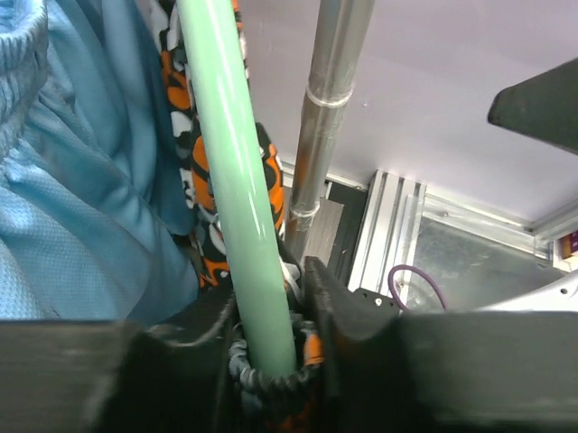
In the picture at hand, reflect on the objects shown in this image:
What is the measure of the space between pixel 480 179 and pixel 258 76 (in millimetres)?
372

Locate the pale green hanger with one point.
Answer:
(227, 163)

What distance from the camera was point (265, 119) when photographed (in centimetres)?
56.7

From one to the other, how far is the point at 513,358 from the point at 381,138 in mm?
543

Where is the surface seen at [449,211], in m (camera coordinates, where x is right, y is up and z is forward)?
(0.267, 0.012, 0.592)

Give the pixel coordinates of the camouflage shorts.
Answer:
[195,172]

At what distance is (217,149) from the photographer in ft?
0.237

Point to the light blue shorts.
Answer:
[81, 225]

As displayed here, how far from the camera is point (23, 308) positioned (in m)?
0.120

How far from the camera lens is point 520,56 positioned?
367 mm

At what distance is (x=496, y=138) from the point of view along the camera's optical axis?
1.541 ft

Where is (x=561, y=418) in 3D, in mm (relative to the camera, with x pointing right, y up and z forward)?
(23, -17, 29)

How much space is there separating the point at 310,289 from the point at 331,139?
10.7 centimetres

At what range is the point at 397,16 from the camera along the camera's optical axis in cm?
37.3

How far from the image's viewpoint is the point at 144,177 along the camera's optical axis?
13.00 inches

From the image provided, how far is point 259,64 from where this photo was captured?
18.81 inches

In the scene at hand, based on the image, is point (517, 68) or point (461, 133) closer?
point (517, 68)

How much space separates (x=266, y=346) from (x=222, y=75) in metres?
0.059

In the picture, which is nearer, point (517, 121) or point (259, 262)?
point (259, 262)

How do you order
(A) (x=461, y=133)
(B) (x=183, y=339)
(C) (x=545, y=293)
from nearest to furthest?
(B) (x=183, y=339)
(C) (x=545, y=293)
(A) (x=461, y=133)
